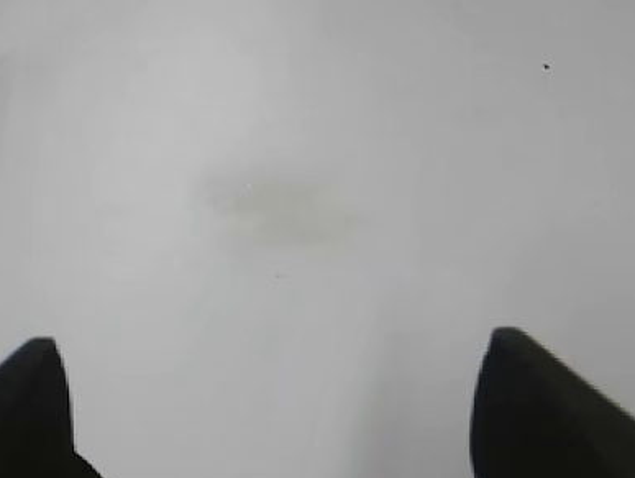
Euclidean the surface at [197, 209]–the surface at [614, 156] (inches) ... 6.2
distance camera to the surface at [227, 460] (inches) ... 12.1
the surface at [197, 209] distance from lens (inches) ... 12.3
